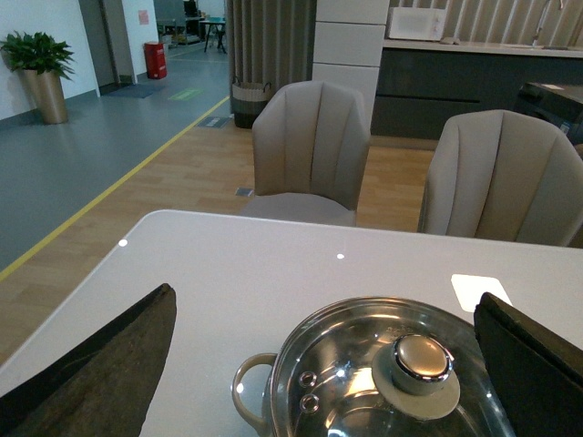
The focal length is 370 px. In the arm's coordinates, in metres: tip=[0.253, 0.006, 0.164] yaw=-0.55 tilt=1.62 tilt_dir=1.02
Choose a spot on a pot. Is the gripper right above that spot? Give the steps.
Pot: pixel (373, 366)
Where the gripper would land: below the picture
Gap right in the picture ≈ 0.065 m
Gap up in the picture ≈ 0.130 m
Picture right, in the arm's axes = (cos(yaw), sin(yaw)) = (cos(-0.55), sin(-0.55)) = (0.853, -0.523)
Picture up, in the arm's axes = (-sin(yaw), cos(yaw)) = (0.523, 0.853)
Move = gap right × picture right + gap up × picture up = 0.065 × (0.853, -0.523) + 0.130 × (0.523, 0.853) = (0.123, 0.077) m
Target = tip + move = (0.253, 0.006) + (0.123, 0.077) = (0.376, 0.083) m
Distance to move = √(0.123² + 0.077²) = 0.145 m
Lined up (within 0.02 m)? 0.145 ≥ 0.02, so no
